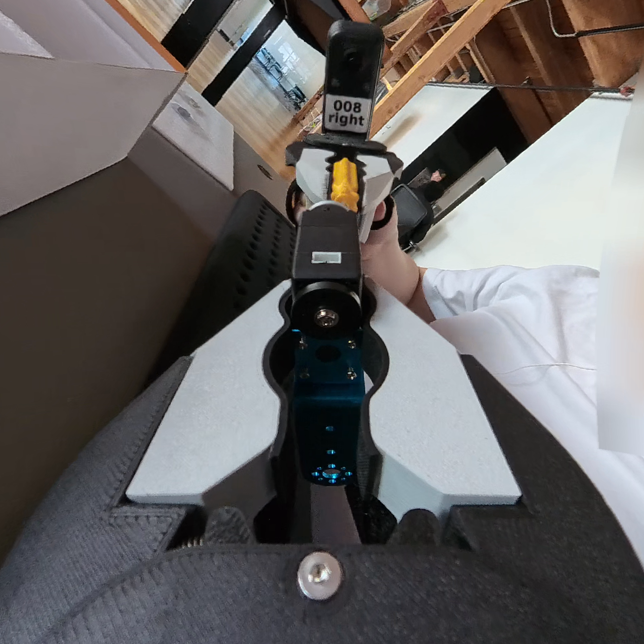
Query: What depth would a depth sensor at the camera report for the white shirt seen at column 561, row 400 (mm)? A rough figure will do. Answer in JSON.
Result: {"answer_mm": 296}
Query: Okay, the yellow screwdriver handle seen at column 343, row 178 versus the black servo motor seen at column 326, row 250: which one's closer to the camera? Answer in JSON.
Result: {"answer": "black servo motor"}
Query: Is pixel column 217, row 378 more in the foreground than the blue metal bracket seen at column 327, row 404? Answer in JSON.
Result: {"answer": true}
